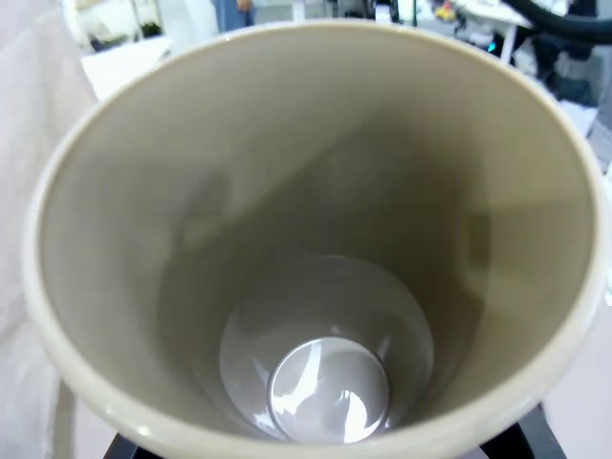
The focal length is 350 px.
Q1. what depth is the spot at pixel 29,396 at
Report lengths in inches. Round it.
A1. 9 inches

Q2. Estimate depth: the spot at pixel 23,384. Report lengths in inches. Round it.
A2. 9 inches

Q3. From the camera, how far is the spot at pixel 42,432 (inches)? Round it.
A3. 8 inches

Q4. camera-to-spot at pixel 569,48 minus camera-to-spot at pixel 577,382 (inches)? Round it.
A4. 51 inches

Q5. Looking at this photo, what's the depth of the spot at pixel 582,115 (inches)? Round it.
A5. 57 inches

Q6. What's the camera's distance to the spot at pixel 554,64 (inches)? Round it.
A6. 62 inches

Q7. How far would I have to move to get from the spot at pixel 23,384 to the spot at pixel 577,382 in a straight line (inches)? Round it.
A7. 20 inches

